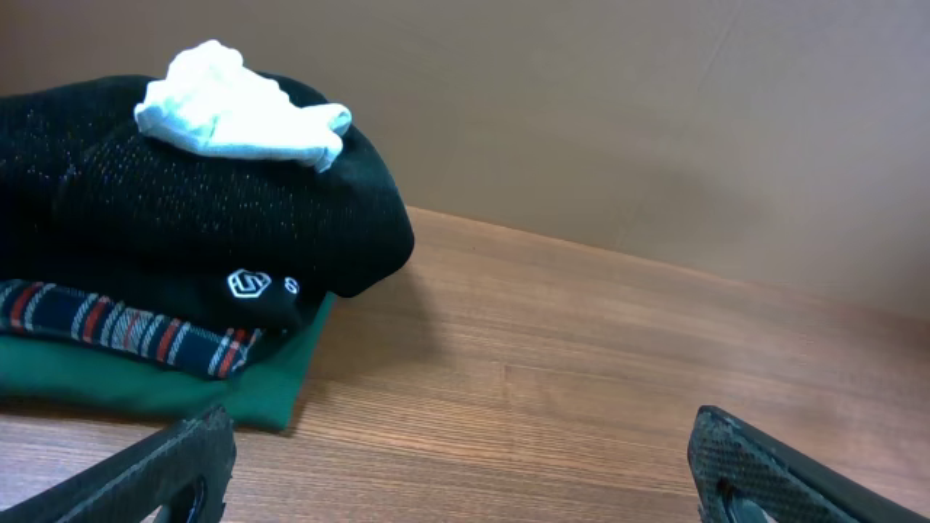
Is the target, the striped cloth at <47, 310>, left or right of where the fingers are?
In the photo, the striped cloth at <47, 310> is found to the left of the gripper.
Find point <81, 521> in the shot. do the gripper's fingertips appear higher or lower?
In the shot, the gripper's fingertips appear higher than point <81, 521>.
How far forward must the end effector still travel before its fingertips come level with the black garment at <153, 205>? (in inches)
The remaining forward travel before the fingers are even with the black garment at <153, 205> is 6.2 inches.
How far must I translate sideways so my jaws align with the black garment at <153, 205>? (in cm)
The lateral offset of the black garment at <153, 205> from the gripper fingertips is 15.9 centimetres to the left.
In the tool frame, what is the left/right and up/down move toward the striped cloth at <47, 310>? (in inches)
To center the striped cloth at <47, 310> on the tool axis, the gripper moves 8.9 inches to the left and 2.5 inches down.
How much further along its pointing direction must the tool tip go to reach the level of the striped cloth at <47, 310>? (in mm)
The approach depth from the fingertips to the striped cloth at <47, 310> is about 145 millimetres.
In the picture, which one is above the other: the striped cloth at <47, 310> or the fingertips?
The striped cloth at <47, 310> appears above the fingertips in the picture.
